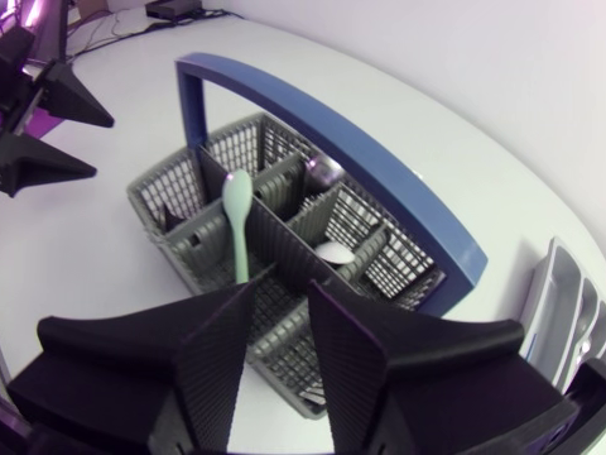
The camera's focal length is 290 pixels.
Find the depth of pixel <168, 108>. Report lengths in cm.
43.5 cm.
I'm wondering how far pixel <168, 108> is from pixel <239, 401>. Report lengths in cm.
roughly 46.2 cm
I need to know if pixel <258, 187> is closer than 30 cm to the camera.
yes
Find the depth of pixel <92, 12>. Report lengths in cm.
Its depth is about 112.8 cm.
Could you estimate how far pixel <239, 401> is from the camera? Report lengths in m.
Close to 0.228 m.
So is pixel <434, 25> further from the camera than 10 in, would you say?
yes
